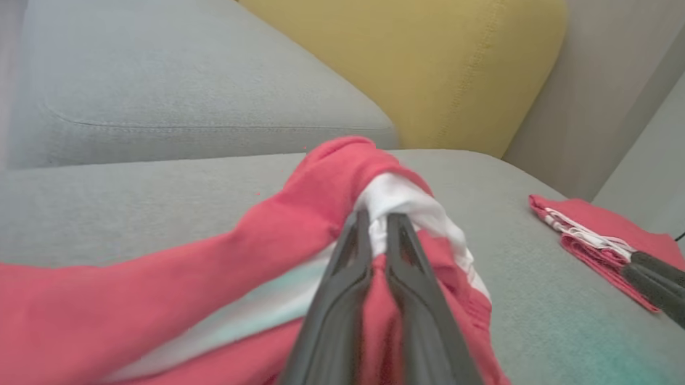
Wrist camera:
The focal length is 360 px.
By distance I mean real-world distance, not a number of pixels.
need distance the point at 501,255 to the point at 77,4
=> 878mm
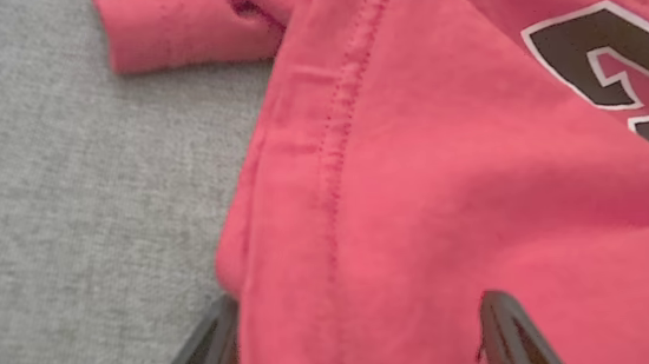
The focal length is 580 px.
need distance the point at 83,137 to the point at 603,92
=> 169mm
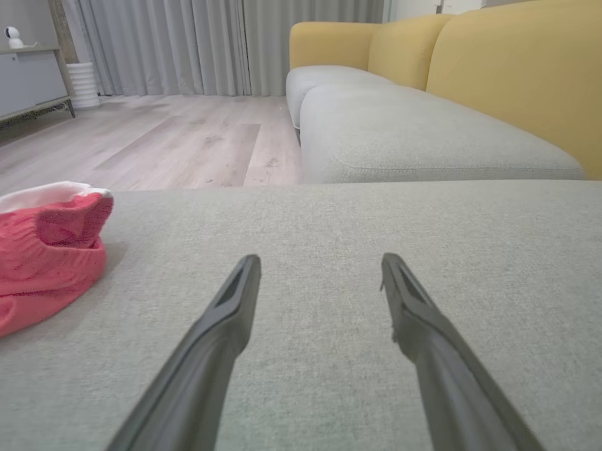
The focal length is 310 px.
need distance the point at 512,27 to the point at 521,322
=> 1100mm
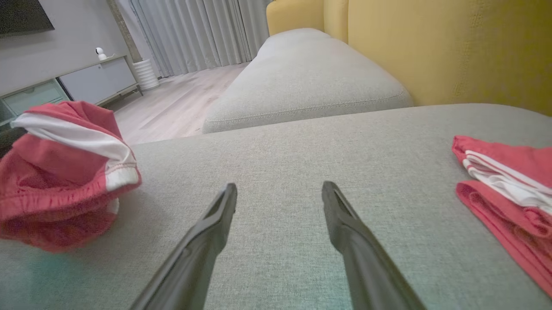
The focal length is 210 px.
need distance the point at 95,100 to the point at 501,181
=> 2843mm
